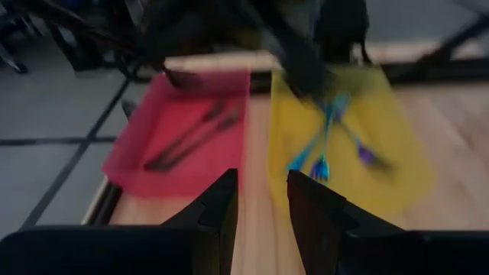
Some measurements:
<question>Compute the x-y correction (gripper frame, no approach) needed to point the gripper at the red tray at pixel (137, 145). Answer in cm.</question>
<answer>Left 18.7 cm; down 9.0 cm</answer>
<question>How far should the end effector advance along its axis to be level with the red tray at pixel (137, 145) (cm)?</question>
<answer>About 27.5 cm</answer>
